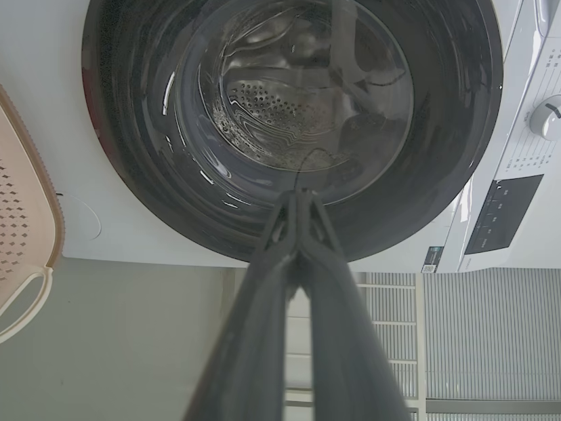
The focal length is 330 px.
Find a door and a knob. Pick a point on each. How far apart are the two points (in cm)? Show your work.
Door: pixel (143, 116), depth ≈ 42.9 cm
Knob: pixel (552, 117), depth ≈ 42.1 cm
Gap in the image plane ≈ 52.9 cm
Depth gap = 42.9 − 42.1 = 0.8 cm
Total distance = √(gap in the image plane² + depth gap²) = √(52.9² + 0.8²) = 52.9 cm
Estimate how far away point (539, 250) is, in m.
0.613
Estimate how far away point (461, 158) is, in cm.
42.1
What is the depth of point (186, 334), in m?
1.291
